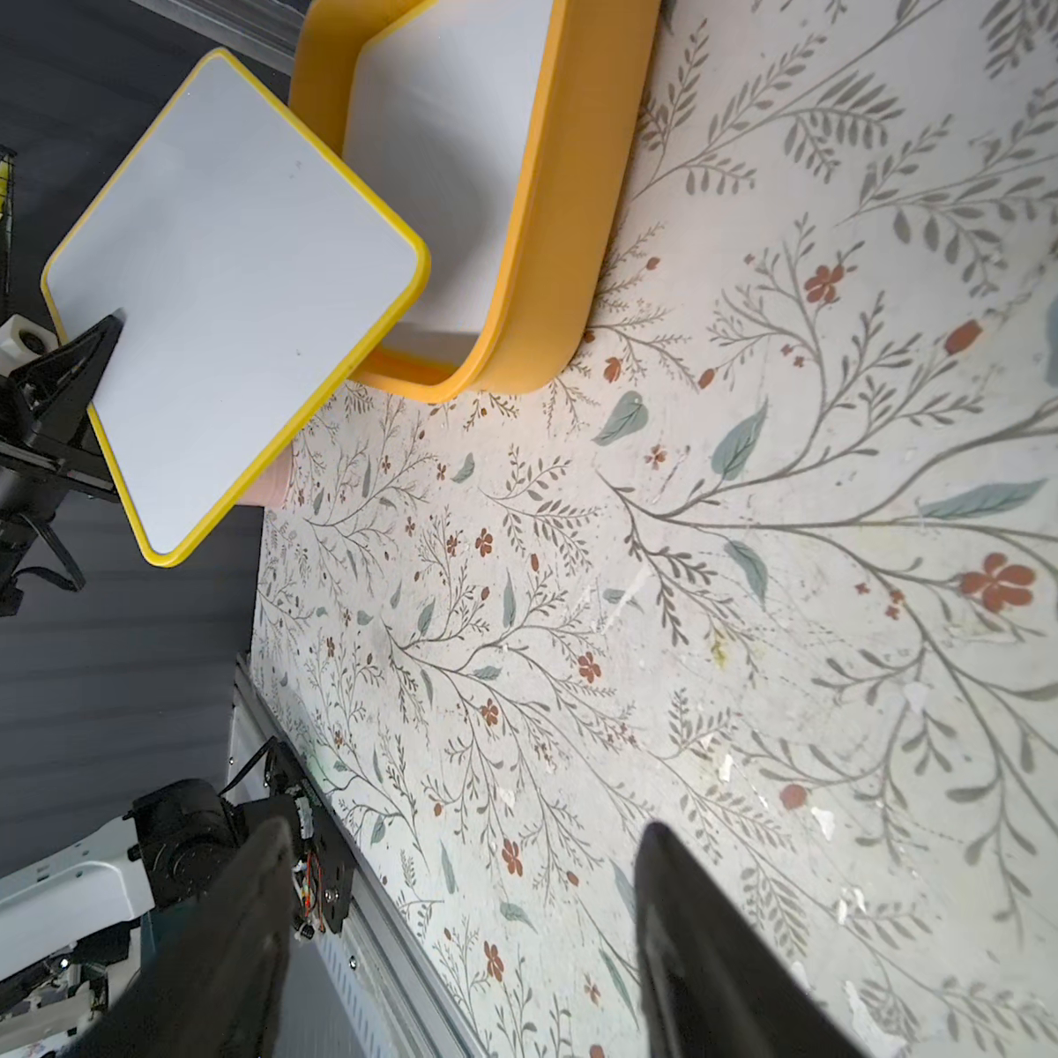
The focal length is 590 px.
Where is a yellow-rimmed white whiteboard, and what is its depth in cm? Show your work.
Location: (257, 270)
Opposite edges: (92, 422), (332, 154)
Span in the image = sqrt((332 - 92)^2 + (422 - 154)^2) = 360 px
Physical span: about 20.4 cm
Distance = focal length * physical span / span in the image = 590 * 20.4 / 360 = 33.4 cm
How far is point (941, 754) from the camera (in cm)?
17.9
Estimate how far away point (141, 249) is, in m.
0.377
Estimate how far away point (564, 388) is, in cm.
31.8
